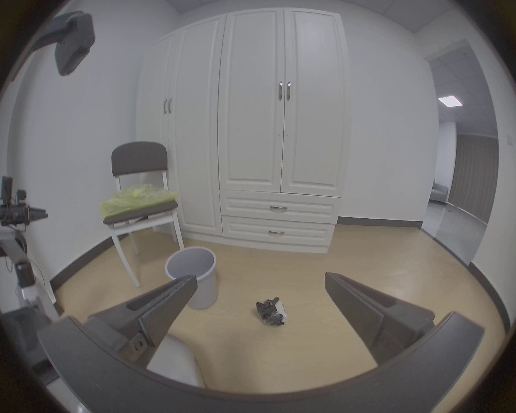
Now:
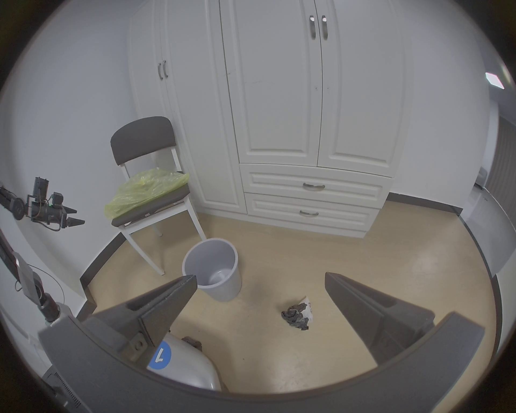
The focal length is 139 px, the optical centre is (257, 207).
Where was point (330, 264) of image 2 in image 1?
[299, 276]
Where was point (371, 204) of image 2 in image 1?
[327, 221]
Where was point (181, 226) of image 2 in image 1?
[159, 245]
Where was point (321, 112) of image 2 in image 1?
[282, 152]
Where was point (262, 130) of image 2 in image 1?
[240, 164]
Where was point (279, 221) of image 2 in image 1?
[251, 242]
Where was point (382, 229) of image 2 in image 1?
[344, 246]
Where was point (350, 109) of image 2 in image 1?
[303, 149]
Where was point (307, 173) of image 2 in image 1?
[273, 198]
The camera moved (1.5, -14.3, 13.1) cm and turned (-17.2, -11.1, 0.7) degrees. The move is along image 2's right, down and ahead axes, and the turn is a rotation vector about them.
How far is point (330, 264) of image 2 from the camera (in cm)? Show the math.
Match in image 1: (299, 276)
Lens distortion: too large to triangulate
Estimated depth ≈ 67.7 cm
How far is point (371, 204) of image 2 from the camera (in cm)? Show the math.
Match in image 1: (327, 221)
Lens distortion: too large to triangulate
Estimated depth ≈ 61.0 cm
